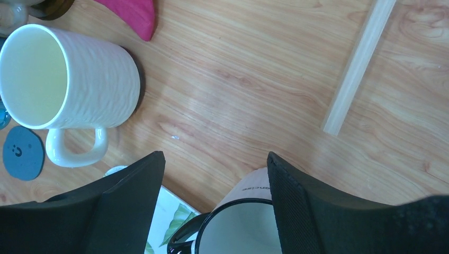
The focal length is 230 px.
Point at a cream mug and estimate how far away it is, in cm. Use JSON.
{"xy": [70, 79], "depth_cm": 18.3}
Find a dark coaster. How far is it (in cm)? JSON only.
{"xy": [24, 154], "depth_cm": 33.9}
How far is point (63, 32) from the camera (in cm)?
19.2
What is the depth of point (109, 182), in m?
0.091
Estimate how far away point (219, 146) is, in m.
0.245
